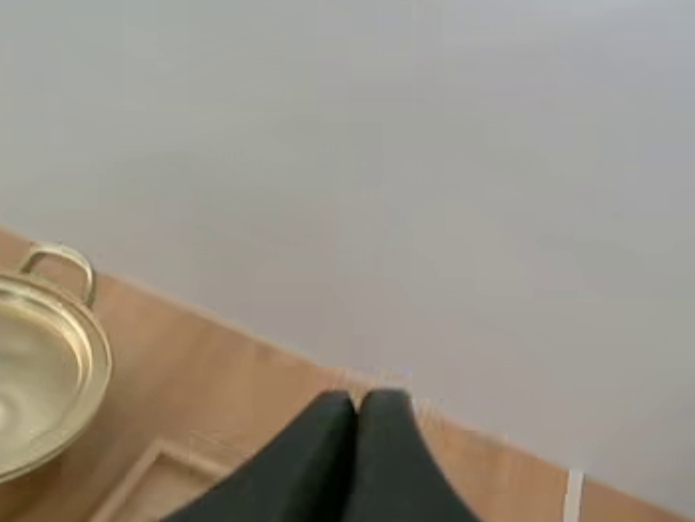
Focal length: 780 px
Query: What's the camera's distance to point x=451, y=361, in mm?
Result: Around 608 mm.
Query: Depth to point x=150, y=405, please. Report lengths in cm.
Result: Around 57.6 cm.
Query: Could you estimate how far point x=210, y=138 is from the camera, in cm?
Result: Around 57.7 cm.
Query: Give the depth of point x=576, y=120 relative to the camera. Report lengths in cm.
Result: Around 48.1 cm.
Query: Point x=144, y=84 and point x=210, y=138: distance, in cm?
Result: Around 6.0 cm.
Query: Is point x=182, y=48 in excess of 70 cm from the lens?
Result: No.
